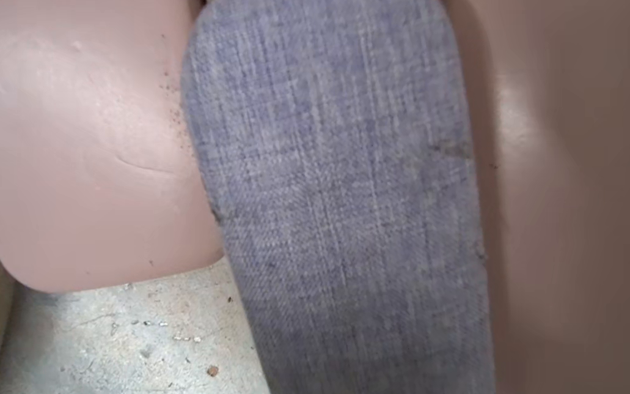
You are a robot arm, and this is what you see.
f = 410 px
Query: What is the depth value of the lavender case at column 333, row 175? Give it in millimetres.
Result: It's about 84 millimetres away.
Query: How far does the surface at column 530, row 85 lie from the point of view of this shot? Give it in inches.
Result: 4.1 inches, roughly.
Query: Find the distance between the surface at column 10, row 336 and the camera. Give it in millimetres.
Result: The surface at column 10, row 336 sits about 153 millimetres away.
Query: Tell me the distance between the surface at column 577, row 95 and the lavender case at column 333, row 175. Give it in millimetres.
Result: 68 millimetres
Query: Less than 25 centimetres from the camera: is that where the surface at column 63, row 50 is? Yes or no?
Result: yes
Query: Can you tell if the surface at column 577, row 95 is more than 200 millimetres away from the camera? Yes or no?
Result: no
